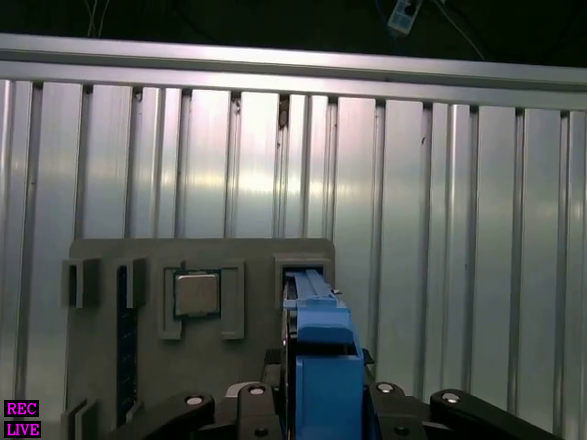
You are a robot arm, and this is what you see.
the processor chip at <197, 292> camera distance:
28 centimetres
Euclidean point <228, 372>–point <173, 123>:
20 centimetres
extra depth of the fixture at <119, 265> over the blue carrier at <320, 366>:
15 centimetres
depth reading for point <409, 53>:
117 centimetres
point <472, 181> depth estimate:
31 centimetres
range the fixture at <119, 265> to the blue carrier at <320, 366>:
20 centimetres
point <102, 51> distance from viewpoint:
29 centimetres
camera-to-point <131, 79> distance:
30 centimetres
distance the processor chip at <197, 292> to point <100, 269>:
8 centimetres
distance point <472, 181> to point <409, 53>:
103 centimetres
